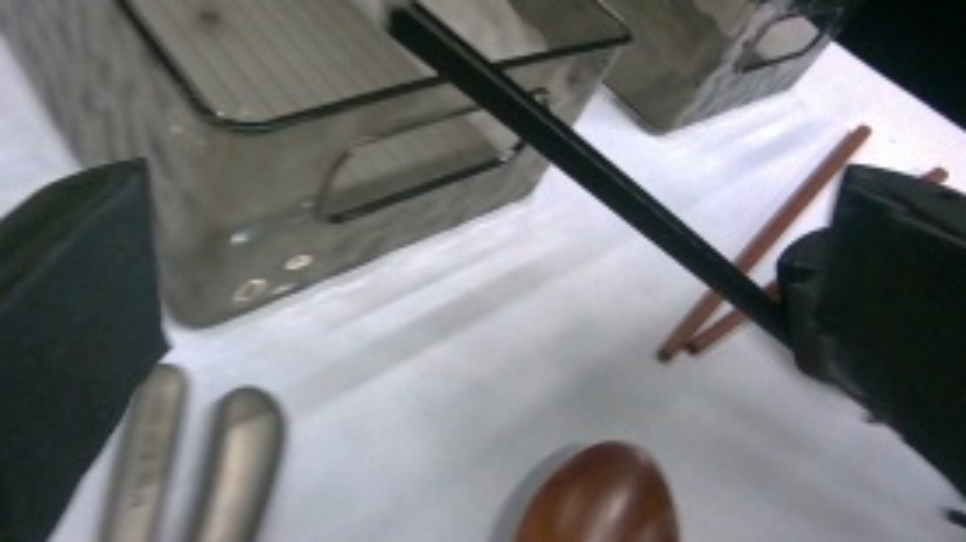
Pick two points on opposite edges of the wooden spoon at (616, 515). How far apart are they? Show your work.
Real size ≈ 3.7 cm
Endpoints: (526, 515), (673, 515)
Size in the image = 673 − 526 = 147 px
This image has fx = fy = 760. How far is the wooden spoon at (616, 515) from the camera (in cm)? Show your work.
Depth = focal length × real size / size in the image = 760 × 3.7 / 147 = 19.1 cm
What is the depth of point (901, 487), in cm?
25.0
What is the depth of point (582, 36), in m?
0.262
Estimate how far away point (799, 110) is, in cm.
42.4
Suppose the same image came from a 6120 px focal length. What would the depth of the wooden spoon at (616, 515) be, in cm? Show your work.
Depth = focal length × real size / size in the image = 6120 × 3.7 / 147 = 154.0 cm
